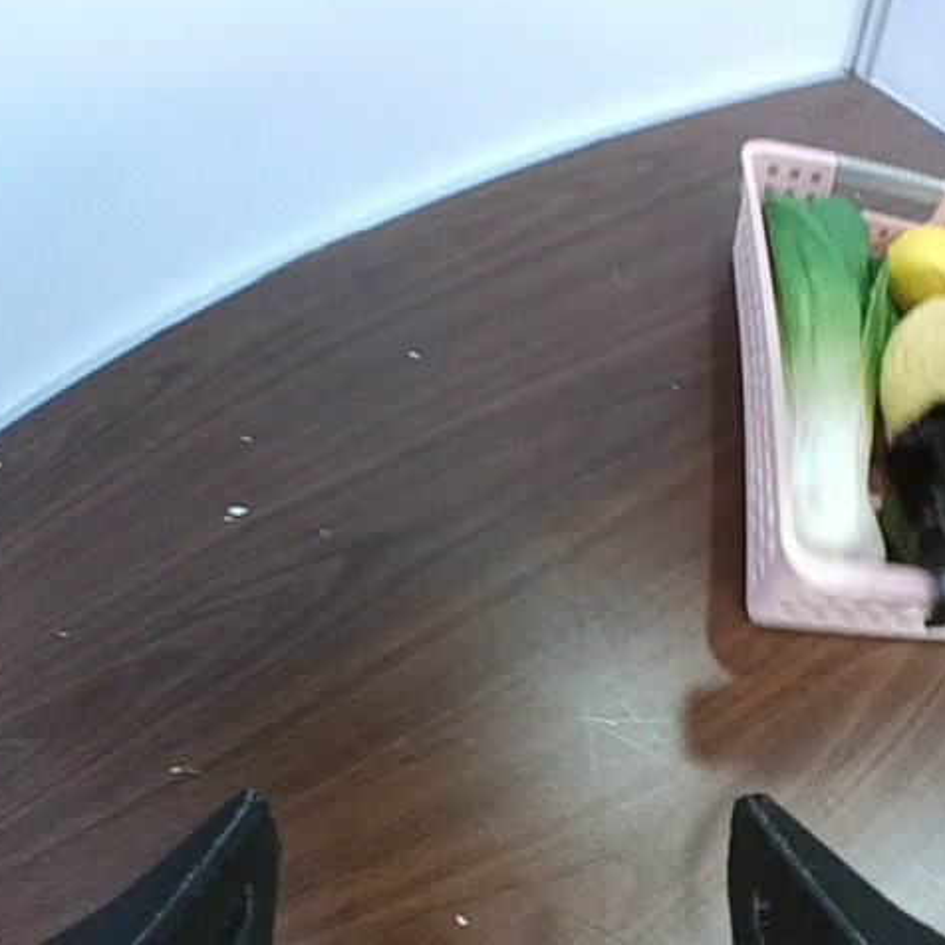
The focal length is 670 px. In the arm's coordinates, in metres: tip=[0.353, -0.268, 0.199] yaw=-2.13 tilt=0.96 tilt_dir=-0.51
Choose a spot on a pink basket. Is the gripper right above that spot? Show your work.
Pink basket: pixel (799, 588)
Going straight down, the gripper lands at: (530, 844)
Error right in the picture ≈ 0.109 m
Error up in the picture ≈ 0.090 m
Picture right, in the arm's axes = (cos(yaw), sin(yaw)) = (cos(-2.13), sin(-2.13)) = (-0.531, -0.848)
Picture up, in the arm's axes = (-sin(yaw), cos(yaw)) = (0.848, -0.531)
Move = error right · picture right + error up · picture up = 0.109 · (-0.531, -0.848) + 0.090 · (0.848, -0.531) = (0.018, -0.140) m
Goal = tip + move = (0.353, -0.268) + (0.018, -0.140) = (0.371, -0.408) m
Distance to move = √(0.018² + (-0.140)²) = 0.141 m
Lined up (within 0.02 m)? 0.141 ≥ 0.02, so no
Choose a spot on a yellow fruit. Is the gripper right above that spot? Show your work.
Yellow fruit: pixel (936, 261)
Going straight down, the gripper lands at: (530, 844)
Error right in the picture ≈ 0.247 m
Error up in the picture ≈ 0.278 m
Picture right, in the arm's axes = (cos(yaw), sin(yaw)) = (cos(-2.13), sin(-2.13)) = (-0.531, -0.848)
Picture up, in the arm's axes = (-sin(yaw), cos(yaw)) = (0.848, -0.531)
Move = error right · picture right + error up · picture up = 0.247 · (-0.531, -0.848) + 0.278 · (0.848, -0.531) = (0.105, -0.357) m
Goal = tip + move = (0.353, -0.268) + (0.105, -0.357) = (0.458, -0.625) m
Distance to move = √(0.105² + (-0.357)²) = 0.372 m
Lined up (within 0.02 m)? 0.372 ≥ 0.02, so no
